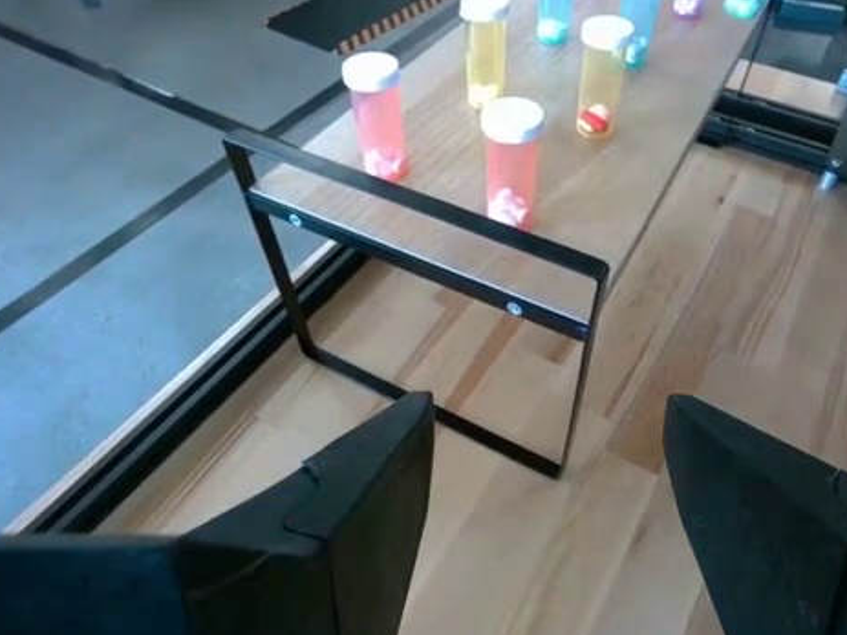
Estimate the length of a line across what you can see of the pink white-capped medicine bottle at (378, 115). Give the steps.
Physical span ≈ 2.4 cm
Edge pixels: (353, 118), (400, 114)
Apparent span = √((400 - 353)² + (118 - 114)²) = 47 px
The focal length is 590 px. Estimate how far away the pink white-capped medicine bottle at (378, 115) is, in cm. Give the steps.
Distance from the camera = focal length × physical span / apparent span = 590 × 2.4 / 47 = 30.1 cm
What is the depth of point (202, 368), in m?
0.395
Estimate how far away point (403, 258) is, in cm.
29.1
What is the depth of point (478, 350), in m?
0.431
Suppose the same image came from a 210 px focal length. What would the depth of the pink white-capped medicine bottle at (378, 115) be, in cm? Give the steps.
Distance from the camera = focal length × physical span / apparent span = 210 × 2.4 / 47 = 10.7 cm
